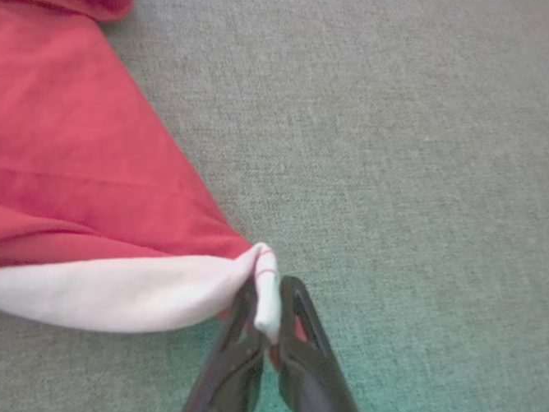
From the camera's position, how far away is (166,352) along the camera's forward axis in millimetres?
106

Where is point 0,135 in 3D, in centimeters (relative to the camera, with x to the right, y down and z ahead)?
(-7.8, -2.0, 11.6)

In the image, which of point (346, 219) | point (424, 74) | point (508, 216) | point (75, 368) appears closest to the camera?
point (75, 368)

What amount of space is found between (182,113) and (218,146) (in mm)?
18

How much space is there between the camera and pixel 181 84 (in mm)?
151

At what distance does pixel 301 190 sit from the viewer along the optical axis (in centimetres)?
14.0

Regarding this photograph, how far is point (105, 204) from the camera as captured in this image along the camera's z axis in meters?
0.112

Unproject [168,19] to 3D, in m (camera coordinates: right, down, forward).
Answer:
(-0.041, -0.072, 0.166)

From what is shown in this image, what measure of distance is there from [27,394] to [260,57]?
13.9 cm

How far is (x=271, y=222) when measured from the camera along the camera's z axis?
0.132 m

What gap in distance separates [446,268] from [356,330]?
0.145 ft

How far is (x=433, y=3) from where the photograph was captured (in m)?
0.219

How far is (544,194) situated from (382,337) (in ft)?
0.336

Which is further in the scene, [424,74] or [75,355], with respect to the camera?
[424,74]

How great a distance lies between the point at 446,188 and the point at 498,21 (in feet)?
0.406

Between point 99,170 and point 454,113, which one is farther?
point 454,113

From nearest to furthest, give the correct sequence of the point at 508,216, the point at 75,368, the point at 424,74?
the point at 75,368 → the point at 508,216 → the point at 424,74

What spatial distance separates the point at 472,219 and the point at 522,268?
0.026 meters

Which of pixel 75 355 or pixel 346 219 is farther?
pixel 346 219

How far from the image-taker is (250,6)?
182 mm

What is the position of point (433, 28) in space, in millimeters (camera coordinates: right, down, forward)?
(76, -85, 206)

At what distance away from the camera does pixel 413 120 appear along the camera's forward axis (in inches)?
6.67

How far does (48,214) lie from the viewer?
0.362 ft
